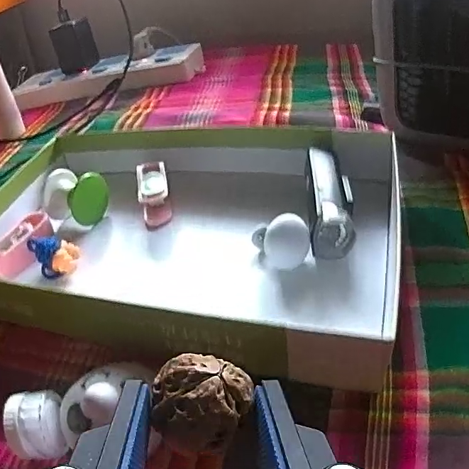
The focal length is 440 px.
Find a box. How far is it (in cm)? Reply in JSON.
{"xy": [182, 286], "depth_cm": 21.9}
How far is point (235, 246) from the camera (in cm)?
23.2
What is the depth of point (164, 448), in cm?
16.0
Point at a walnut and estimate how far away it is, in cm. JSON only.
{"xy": [201, 398], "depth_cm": 10.7}
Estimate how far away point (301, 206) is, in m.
0.24
